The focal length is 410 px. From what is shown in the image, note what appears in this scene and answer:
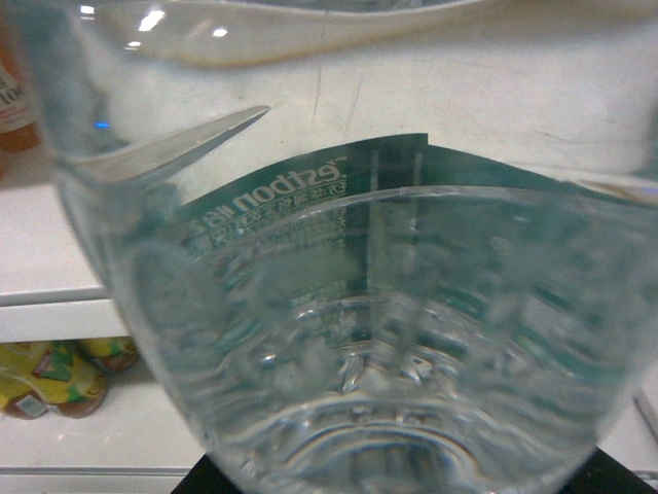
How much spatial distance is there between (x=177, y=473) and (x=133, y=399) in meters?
0.124

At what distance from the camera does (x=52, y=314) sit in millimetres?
261

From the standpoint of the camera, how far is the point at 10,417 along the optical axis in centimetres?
52.8

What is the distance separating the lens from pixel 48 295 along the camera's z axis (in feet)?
0.851

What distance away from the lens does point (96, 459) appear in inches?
18.58

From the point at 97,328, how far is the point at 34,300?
0.144 feet

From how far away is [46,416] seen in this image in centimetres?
52.3

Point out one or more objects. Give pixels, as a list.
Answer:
- clear ribbed water bottle (360,309)

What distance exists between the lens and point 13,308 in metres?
0.263

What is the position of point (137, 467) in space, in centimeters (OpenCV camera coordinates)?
(-22.3, 24.1, 45.9)

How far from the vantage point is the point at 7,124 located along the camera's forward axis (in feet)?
1.366

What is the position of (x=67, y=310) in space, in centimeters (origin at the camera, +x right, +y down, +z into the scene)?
(-17.0, 3.5, 25.7)

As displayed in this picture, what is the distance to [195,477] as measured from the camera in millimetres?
84
